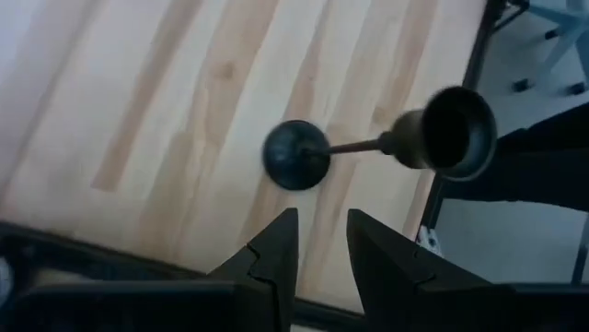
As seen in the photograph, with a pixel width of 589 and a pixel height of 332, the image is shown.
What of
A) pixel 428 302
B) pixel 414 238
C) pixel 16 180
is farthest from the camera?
pixel 414 238

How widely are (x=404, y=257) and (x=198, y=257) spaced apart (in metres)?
0.240

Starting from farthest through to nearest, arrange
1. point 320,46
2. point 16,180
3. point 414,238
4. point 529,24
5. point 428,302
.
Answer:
1. point 529,24
2. point 414,238
3. point 320,46
4. point 16,180
5. point 428,302

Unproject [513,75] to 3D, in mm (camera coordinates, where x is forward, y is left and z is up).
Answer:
(1443, -1061, 458)

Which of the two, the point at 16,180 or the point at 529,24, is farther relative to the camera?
the point at 529,24

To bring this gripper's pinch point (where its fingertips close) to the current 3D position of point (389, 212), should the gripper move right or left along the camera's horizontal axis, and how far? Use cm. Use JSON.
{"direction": "right", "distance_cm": 9.2}

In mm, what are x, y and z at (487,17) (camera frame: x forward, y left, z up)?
(363, -234, 187)

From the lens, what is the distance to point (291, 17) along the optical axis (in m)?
0.294

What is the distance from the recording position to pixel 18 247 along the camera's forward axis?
8.52 inches

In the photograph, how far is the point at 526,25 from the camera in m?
1.462

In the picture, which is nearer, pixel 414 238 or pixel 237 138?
pixel 237 138

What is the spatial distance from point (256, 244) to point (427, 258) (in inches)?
1.62

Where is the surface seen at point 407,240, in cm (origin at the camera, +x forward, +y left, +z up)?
(7.9, -2.9, -1.9)

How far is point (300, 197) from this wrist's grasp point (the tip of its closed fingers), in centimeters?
19.0

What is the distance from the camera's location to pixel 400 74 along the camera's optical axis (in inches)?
13.03

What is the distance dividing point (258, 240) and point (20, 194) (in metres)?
0.258

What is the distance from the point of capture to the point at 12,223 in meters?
0.231

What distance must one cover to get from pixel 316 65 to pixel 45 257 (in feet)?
0.939

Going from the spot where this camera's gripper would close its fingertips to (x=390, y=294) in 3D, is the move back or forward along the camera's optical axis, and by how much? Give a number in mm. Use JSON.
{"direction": "back", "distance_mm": 39}

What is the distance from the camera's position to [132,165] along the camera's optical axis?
0.255m

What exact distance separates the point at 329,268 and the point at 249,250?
0.255 m

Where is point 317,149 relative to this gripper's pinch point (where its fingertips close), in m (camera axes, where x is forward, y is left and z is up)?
(0.177, -0.010, 0.037)

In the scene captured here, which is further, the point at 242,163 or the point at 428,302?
the point at 242,163

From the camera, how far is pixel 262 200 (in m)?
0.288

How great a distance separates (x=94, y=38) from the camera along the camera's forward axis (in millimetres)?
246

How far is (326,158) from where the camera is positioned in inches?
11.73

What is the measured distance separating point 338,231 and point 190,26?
0.243m
